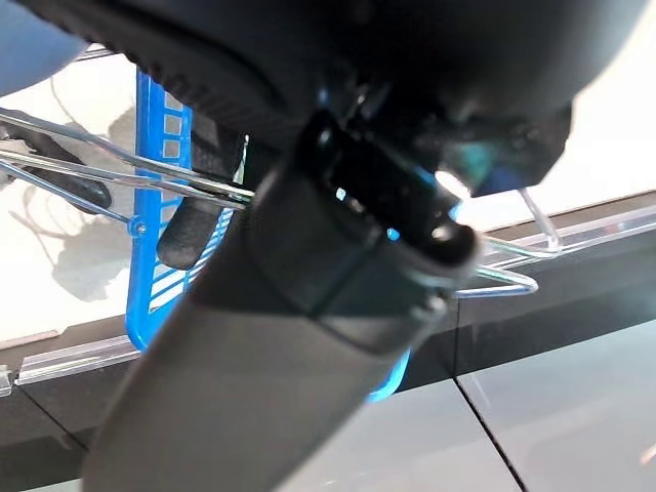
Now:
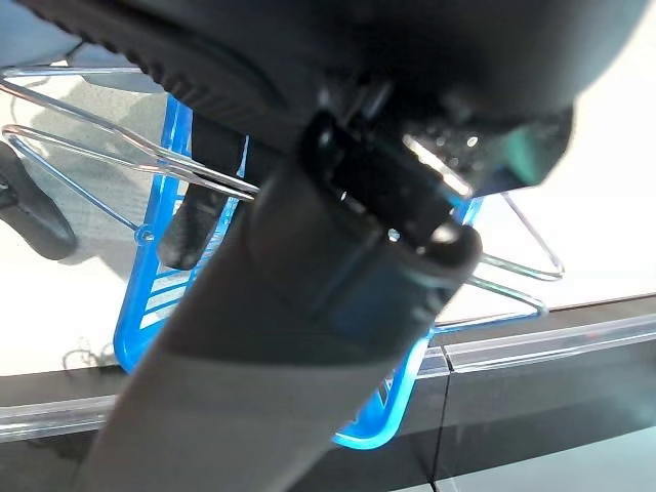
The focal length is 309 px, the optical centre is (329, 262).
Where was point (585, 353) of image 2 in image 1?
[596, 245]
